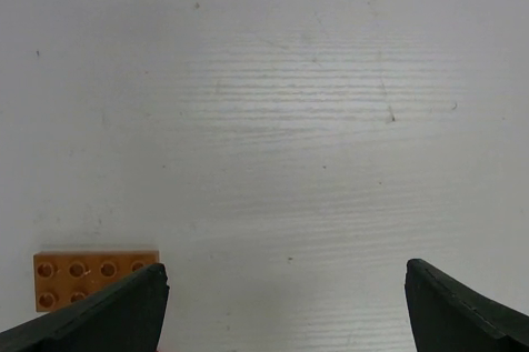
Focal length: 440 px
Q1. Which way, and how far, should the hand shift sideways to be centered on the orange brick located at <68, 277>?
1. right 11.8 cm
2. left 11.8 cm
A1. 2

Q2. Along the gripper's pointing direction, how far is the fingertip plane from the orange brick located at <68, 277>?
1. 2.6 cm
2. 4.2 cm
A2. 2

